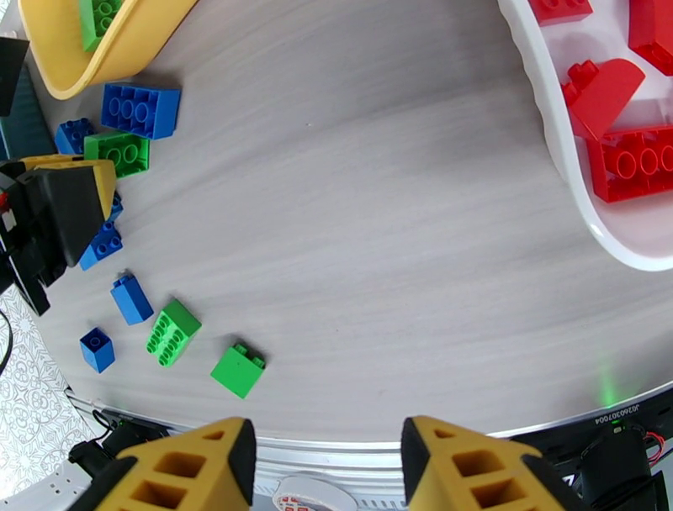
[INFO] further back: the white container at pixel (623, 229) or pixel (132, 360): pixel (132, 360)
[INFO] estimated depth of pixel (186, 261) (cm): 24.6
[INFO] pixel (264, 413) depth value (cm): 28.9
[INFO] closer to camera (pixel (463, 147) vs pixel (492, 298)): pixel (463, 147)
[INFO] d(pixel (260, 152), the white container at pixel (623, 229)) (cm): 18.9
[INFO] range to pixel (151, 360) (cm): 32.4
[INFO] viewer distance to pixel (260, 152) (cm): 19.3
